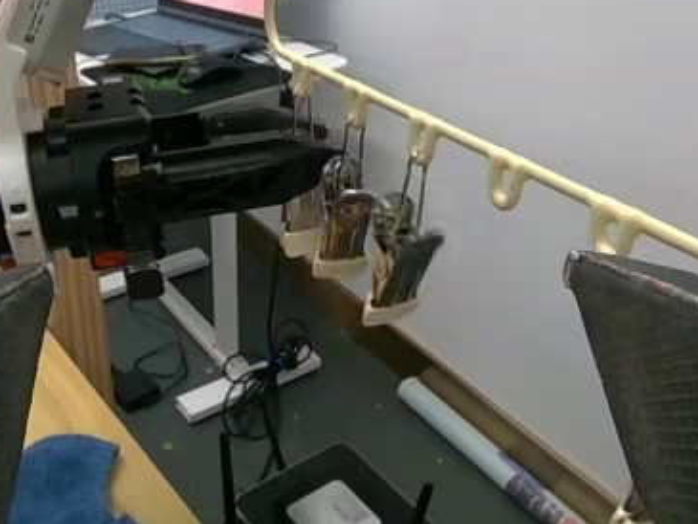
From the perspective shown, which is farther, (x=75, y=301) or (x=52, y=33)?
(x=75, y=301)

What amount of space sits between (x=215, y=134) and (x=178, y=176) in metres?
0.023

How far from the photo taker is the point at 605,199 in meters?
0.278

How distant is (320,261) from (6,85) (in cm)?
14.5

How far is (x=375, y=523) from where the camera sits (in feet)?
3.665

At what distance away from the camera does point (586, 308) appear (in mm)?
111

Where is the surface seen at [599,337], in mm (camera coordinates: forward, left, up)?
(108, -33, -10)

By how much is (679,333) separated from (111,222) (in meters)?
0.208

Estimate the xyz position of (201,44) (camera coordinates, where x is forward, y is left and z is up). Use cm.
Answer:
(117.8, 23.9, 35.2)

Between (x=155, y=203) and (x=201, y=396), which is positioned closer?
(x=155, y=203)

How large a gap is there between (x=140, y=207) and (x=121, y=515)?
0.666 ft

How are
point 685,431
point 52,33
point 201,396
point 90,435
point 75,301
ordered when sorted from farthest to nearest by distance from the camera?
point 201,396, point 75,301, point 90,435, point 52,33, point 685,431

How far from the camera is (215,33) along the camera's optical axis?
1.232 metres

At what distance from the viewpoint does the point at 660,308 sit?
0.296ft

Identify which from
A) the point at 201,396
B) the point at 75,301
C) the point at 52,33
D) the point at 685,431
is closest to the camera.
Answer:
the point at 685,431

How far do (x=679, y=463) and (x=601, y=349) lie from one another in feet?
0.071

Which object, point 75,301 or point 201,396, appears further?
point 201,396

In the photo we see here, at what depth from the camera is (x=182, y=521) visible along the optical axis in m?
0.387

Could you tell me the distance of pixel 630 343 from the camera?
98 millimetres

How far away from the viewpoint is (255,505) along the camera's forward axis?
1.117 metres

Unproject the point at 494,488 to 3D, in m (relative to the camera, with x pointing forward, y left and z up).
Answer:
(1.204, -0.216, -0.343)

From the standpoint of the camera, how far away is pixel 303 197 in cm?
29.4
